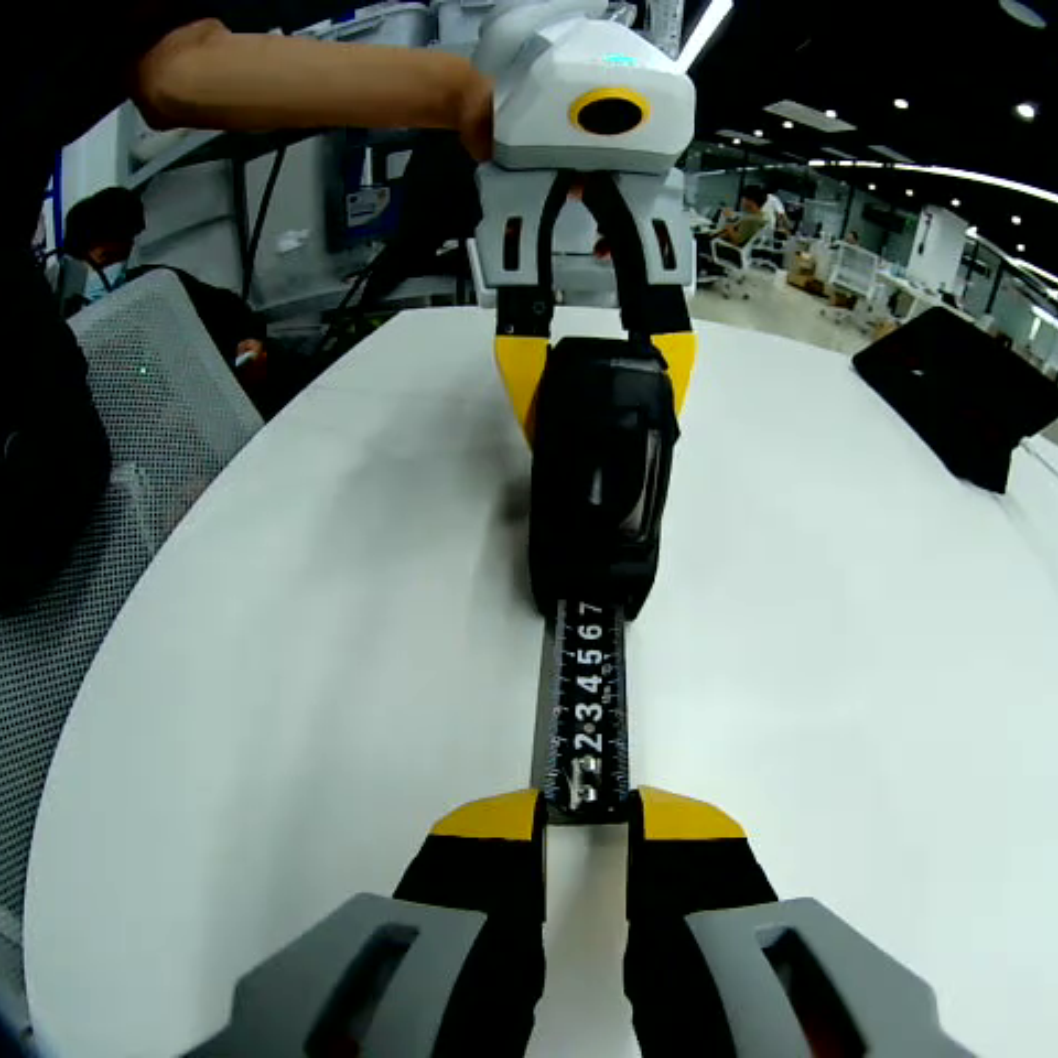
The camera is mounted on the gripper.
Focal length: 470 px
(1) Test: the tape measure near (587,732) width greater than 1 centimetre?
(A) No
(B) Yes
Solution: B
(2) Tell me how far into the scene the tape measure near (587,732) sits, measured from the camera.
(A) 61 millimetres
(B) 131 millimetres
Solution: B
